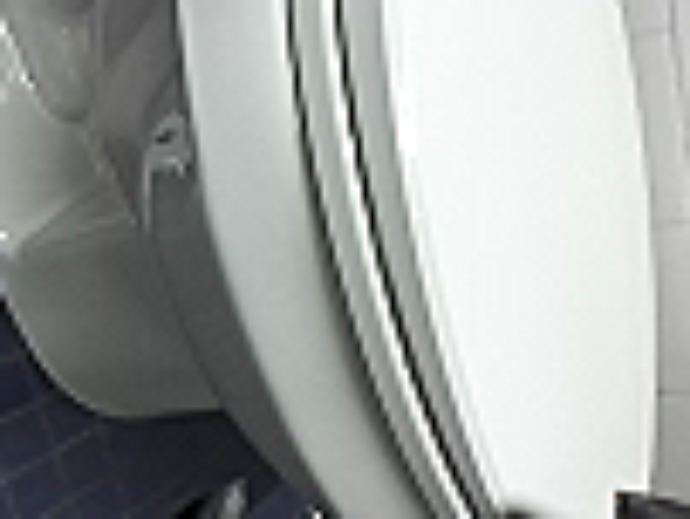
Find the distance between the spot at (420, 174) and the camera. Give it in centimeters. roughly 22.2 cm
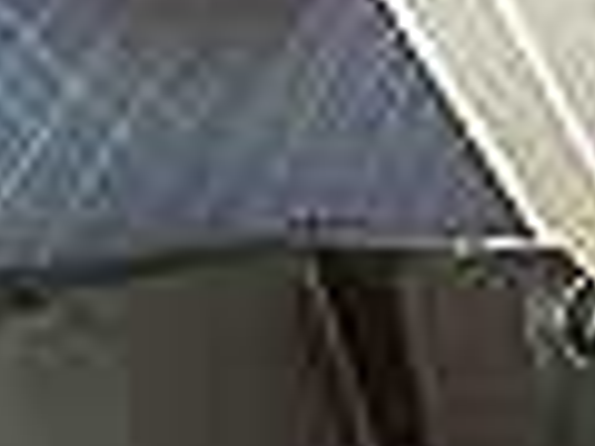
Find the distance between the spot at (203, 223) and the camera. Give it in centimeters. roughly 75.0 cm
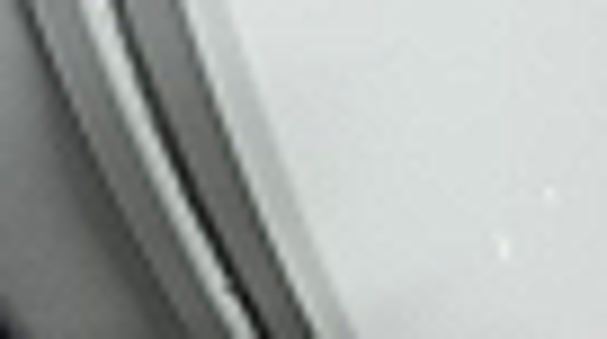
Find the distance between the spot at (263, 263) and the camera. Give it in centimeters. roughly 14.9 cm
